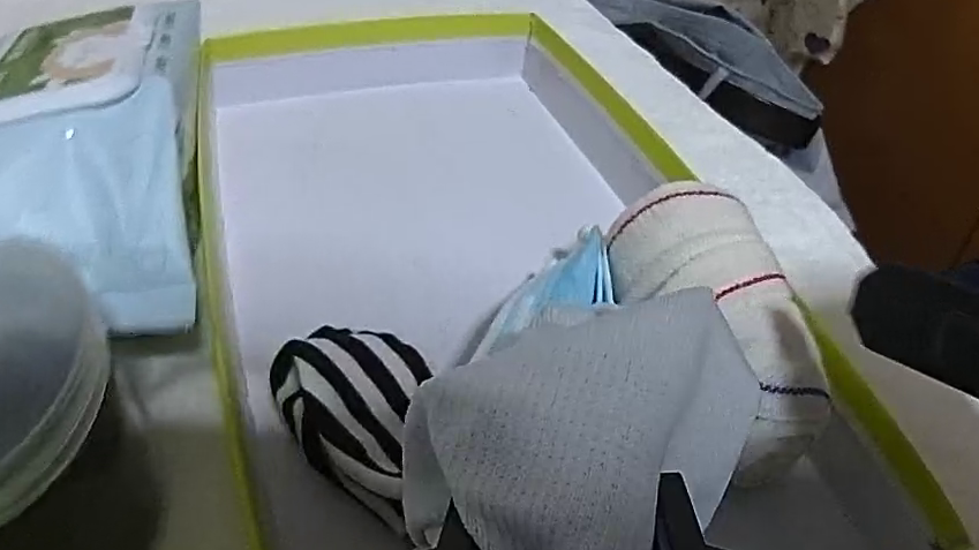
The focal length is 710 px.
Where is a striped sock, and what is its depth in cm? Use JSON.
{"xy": [344, 394], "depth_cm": 15.3}
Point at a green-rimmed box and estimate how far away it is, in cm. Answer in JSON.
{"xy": [378, 31], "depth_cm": 28.1}
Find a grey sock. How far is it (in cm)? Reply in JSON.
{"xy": [565, 442], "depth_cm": 10.7}
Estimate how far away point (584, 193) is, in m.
0.269
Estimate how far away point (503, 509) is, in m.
0.099
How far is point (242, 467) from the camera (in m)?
0.135
